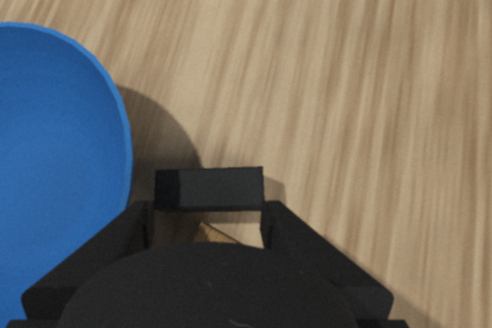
Please give the horizontal and the vertical move that line up the jaws with the spot at pixel <100, 18>. Roughly is fine. Tell me briefly.
Answer:
Roughly 3in left and 3in up.
Suppose you drive the end effector forward by 0.4in. Would you still come up short of the spot at pixel <31, 273>?
Answer:
yes
how much sideways and how much vertical for the gripper to target the spot at pixel <31, 273>
Roughly is fine. Answer in a sentence.
Answer:
The offset is 4in left and 2in down.
